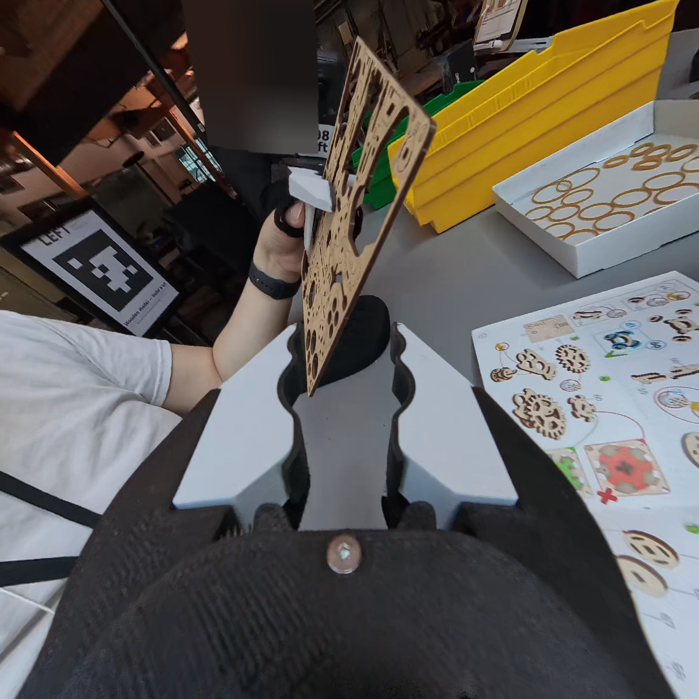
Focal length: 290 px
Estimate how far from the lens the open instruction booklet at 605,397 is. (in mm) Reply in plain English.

Close to 166 mm.

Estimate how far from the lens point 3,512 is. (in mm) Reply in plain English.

Close to 228 mm.

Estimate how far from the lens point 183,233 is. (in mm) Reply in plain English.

Close to 2256 mm.

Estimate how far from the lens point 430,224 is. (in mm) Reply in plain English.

Close to 462 mm.

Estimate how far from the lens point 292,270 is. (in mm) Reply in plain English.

Close to 347 mm.

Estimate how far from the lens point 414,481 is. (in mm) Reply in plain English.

Close to 69 mm.

